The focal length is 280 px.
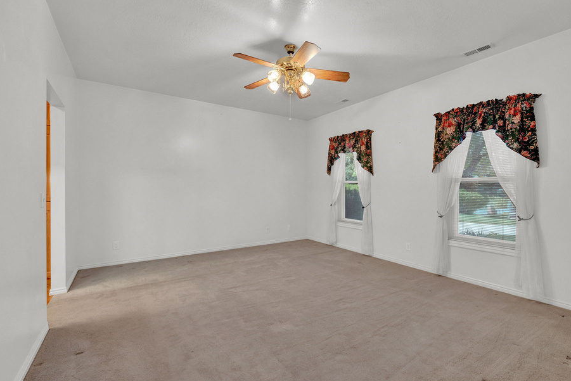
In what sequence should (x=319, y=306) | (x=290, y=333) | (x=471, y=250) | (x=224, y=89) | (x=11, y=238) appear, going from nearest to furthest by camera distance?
1. (x=11, y=238)
2. (x=290, y=333)
3. (x=319, y=306)
4. (x=471, y=250)
5. (x=224, y=89)

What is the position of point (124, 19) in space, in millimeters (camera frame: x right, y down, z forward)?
(-1537, -1637, 2749)

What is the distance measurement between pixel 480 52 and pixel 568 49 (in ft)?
2.55

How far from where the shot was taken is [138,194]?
470cm

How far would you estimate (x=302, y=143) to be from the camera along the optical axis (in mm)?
6499

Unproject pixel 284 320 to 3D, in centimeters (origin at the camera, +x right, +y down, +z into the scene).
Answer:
(-1, 121, 259)

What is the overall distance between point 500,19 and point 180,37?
3183mm

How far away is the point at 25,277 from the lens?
197 centimetres

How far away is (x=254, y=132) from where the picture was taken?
583 cm

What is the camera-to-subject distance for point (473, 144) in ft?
11.5

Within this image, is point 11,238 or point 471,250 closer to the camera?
point 11,238

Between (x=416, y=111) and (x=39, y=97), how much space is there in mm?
4391

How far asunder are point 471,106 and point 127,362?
4.41 meters

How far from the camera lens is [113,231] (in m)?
4.51

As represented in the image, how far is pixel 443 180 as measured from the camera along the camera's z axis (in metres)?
3.71

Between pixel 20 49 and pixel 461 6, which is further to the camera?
pixel 461 6

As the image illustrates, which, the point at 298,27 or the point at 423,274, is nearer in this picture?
the point at 298,27

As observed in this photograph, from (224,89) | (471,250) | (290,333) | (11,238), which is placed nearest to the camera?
(11,238)

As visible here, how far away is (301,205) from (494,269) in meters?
3.95

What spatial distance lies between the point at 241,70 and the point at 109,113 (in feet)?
7.53

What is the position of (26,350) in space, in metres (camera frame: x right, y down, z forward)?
(-1.74, 1.07, 1.96)

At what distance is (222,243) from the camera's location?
5463 millimetres

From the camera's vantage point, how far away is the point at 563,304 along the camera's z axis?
2673 millimetres
